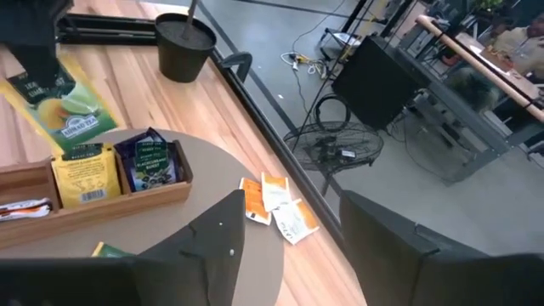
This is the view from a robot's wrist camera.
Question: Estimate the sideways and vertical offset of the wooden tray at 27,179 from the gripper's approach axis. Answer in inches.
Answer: You'd move 12.1 inches to the left and 3.6 inches down.

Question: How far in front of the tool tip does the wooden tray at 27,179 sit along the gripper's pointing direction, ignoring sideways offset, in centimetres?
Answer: About 20.6 centimetres.

